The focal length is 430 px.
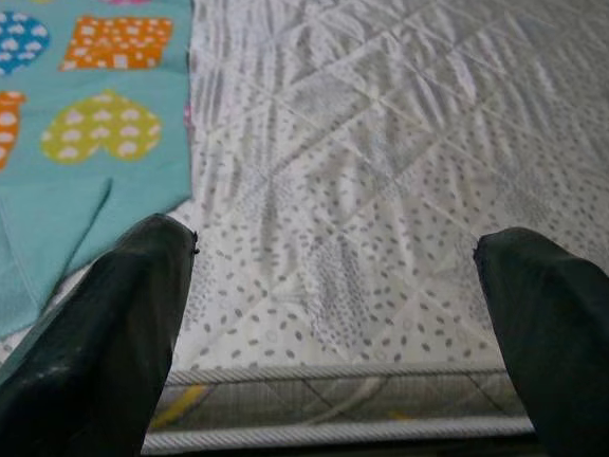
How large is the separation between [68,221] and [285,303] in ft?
0.723

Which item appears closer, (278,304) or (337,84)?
(278,304)

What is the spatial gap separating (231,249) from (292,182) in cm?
10.4

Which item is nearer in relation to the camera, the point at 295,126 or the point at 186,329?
the point at 186,329

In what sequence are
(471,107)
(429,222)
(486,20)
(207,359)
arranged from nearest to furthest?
1. (207,359)
2. (429,222)
3. (471,107)
4. (486,20)

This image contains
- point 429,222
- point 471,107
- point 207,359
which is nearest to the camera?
point 207,359

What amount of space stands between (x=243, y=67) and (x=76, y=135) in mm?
226

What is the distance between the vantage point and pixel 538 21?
0.700 metres

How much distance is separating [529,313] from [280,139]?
0.440 m

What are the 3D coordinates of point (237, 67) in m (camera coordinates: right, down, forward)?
(-0.089, -0.214, 0.565)

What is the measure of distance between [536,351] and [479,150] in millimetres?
486

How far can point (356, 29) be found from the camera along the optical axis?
637mm

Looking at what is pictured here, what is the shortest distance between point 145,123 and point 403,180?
30.1 centimetres

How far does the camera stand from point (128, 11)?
607 mm

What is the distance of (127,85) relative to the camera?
52.0cm

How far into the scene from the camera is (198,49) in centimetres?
57.8

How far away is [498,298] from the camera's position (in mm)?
95

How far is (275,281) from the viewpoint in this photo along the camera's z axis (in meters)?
0.401

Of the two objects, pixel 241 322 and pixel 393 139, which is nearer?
pixel 241 322

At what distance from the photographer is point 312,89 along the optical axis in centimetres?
55.3

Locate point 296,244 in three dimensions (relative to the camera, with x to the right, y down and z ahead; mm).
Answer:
(-8, 16, 425)

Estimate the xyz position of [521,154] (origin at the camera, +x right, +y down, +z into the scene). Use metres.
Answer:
(0.265, -0.090, 0.522)

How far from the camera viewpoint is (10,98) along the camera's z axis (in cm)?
49.1
